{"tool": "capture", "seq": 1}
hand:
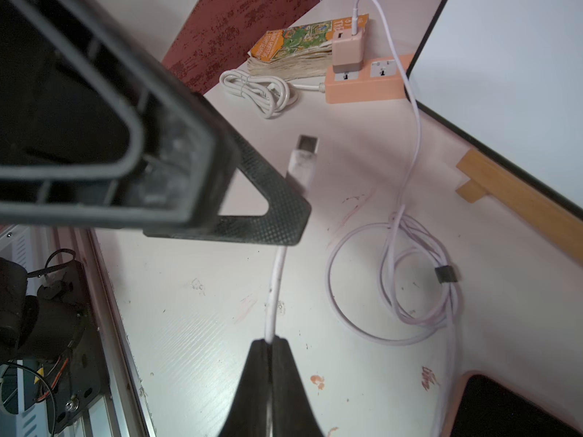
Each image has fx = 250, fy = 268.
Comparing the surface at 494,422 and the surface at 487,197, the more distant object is the surface at 487,197.
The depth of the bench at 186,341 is 272 mm.
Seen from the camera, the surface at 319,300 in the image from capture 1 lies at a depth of 266 mm.
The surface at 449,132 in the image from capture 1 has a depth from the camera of 331 mm.
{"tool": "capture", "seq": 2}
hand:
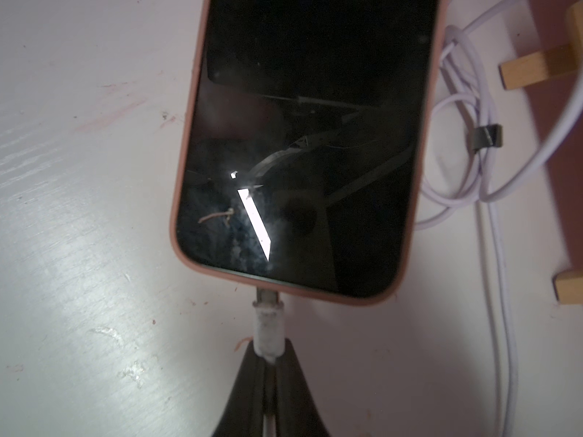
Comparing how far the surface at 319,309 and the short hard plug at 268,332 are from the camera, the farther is the surface at 319,309.
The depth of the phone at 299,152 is 75 mm.
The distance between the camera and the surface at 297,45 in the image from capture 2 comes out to 77 mm.
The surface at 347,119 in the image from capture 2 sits 77 mm from the camera.
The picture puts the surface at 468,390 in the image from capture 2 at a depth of 177 mm.
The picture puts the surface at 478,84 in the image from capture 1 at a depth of 241 mm.
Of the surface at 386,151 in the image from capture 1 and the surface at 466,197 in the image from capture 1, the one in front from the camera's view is the surface at 466,197 in the image from capture 1.
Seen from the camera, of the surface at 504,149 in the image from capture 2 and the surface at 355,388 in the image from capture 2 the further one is the surface at 504,149 in the image from capture 2.
